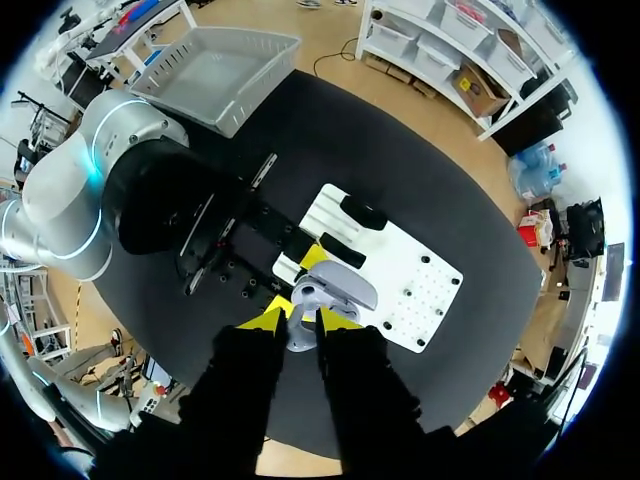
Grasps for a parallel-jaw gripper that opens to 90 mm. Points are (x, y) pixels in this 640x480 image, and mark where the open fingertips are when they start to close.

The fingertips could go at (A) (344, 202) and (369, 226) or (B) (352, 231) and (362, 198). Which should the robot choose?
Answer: B

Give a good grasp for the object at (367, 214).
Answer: [[351, 230], [367, 201]]

